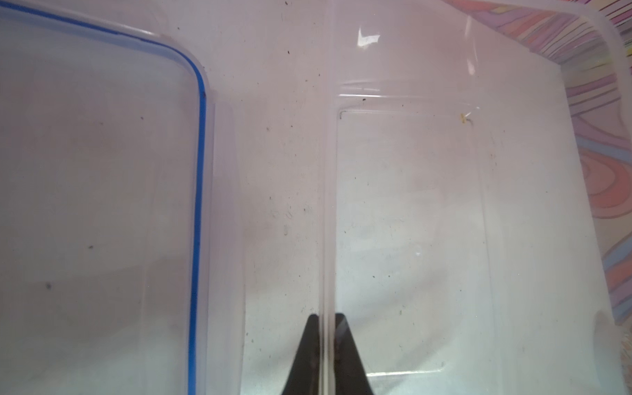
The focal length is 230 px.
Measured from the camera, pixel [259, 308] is 135mm away.
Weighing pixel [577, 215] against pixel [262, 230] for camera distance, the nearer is pixel [262, 230].
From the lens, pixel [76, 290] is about 104mm away.
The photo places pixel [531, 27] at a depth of 366mm.
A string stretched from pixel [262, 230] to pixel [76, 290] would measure 83mm.
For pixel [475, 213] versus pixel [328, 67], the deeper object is pixel [475, 213].
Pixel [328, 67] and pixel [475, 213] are 206mm apart.
